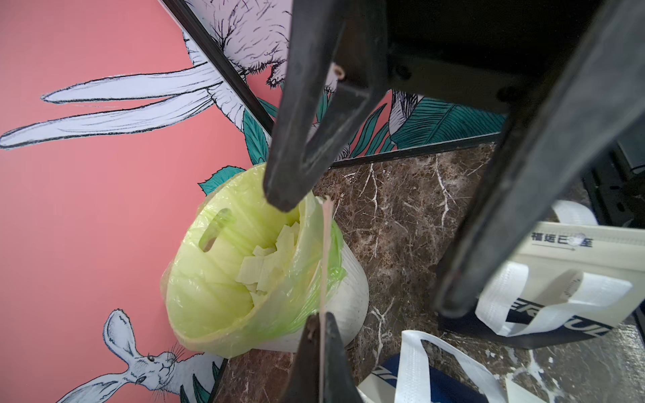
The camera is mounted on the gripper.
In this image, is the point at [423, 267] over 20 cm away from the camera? yep
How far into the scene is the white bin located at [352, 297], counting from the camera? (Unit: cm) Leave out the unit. 40.1
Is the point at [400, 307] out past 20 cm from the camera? yep
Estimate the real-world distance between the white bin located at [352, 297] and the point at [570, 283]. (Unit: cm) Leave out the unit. 27.8
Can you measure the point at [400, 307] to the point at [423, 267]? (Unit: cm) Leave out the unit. 8.9
